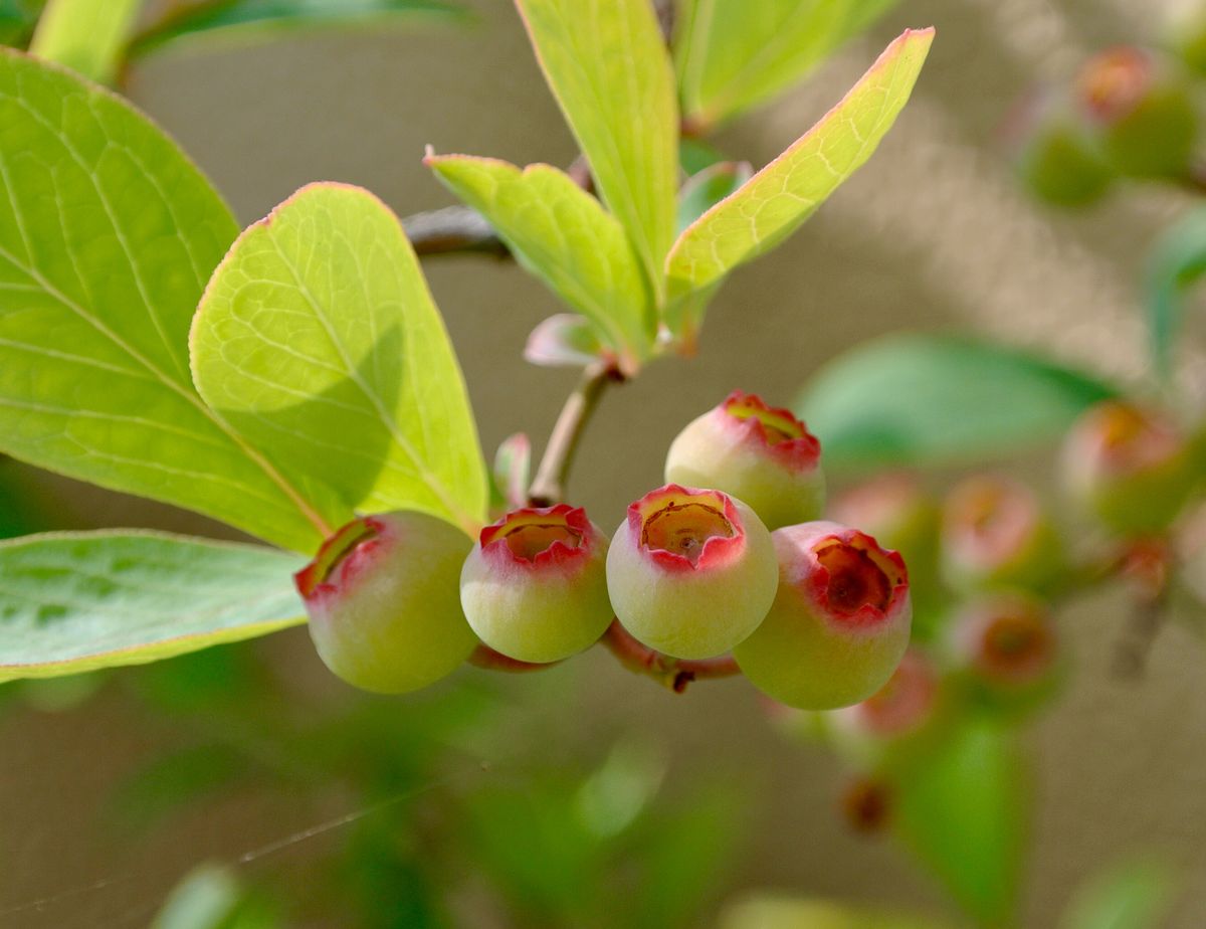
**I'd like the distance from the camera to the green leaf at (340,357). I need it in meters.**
About 0.105 meters

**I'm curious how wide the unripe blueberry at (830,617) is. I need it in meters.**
About 0.011 meters

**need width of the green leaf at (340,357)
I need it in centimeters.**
About 1.4 centimeters

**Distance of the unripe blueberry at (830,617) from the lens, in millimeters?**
About 97 millimeters

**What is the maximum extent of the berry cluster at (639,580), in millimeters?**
About 35 millimeters

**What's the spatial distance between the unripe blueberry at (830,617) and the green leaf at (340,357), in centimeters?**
About 3.4 centimeters

